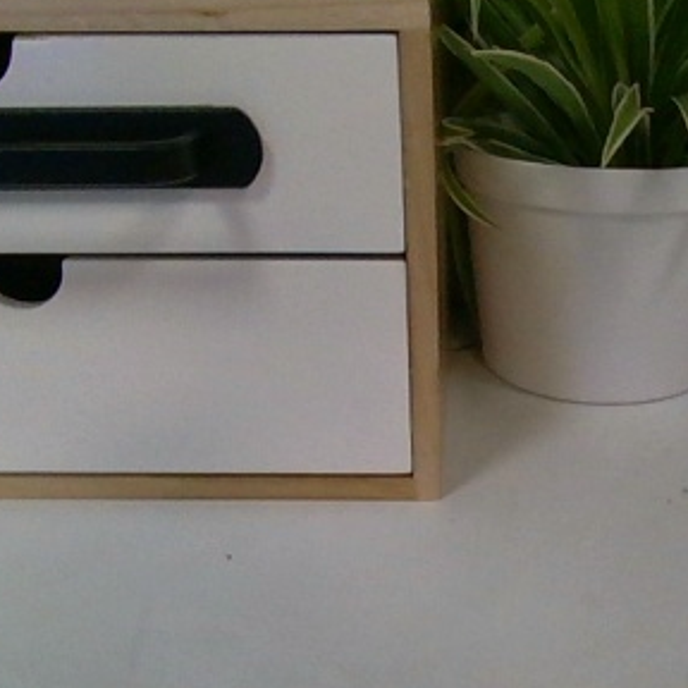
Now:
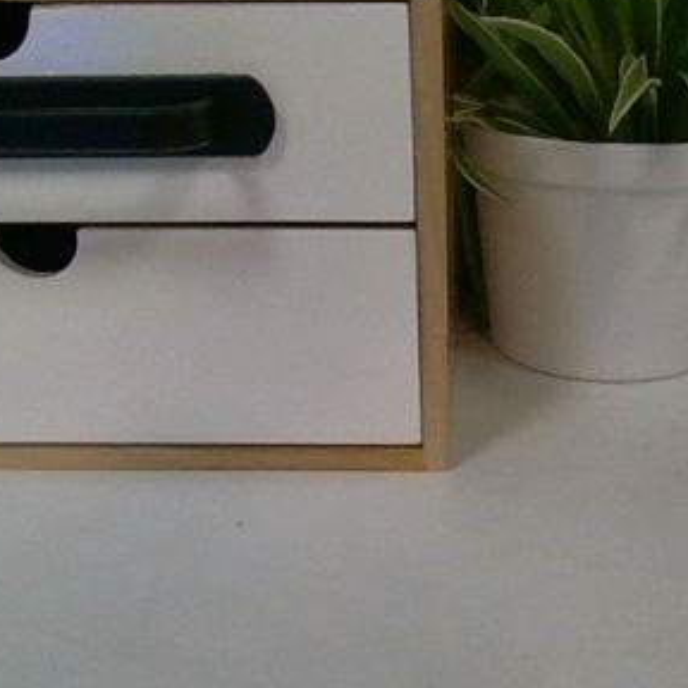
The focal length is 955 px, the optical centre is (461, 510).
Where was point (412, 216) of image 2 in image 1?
[402, 247]
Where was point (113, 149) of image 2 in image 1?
[98, 183]
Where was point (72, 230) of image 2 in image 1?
[58, 261]
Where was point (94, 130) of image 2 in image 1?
[78, 164]
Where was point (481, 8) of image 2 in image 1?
[471, 34]
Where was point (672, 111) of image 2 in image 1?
[665, 134]
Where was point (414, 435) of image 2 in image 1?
[405, 465]
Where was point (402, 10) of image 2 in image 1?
[391, 42]
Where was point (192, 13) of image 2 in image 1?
[178, 44]
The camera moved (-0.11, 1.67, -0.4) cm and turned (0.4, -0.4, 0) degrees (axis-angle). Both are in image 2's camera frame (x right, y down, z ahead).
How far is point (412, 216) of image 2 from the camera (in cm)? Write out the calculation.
In image 1: (402, 247)
Lens distortion: small
With the camera's turn undone = (402, 247) rotated by (-0.4, 0.4, 0) degrees = (409, 254)
Disparity in y = 254 - 216 = 38 px
Pixels from centre = 254 - 510 = -256 px
Depth = (focal length × move down - pixels from centre × move ahead) / disparity = (955 × 1.67 - (-256) × (-0.4)) / 38 = (1594.85 - 102.4) / 38 = 1492.45 / 38 = 39.3 cm
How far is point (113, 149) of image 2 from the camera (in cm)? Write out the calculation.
In image 1: (98, 183)
Lens distortion: small
With the camera's turn undone = (98, 183) rotated by (-0.4, 0.4, 0) degrees = (106, 191)
Disparity in y = 191 - 149 = 42 px
Pixels from centre = 191 - 510 = -319 px
Depth = (focal length × move down - pixels from centre × move ahead) / disparity = (955 × 1.67 - (-319) × (-0.4)) / 42 = (1594.85 - 127.6) / 42 = 1467.25 / 42 = 34.9 cm
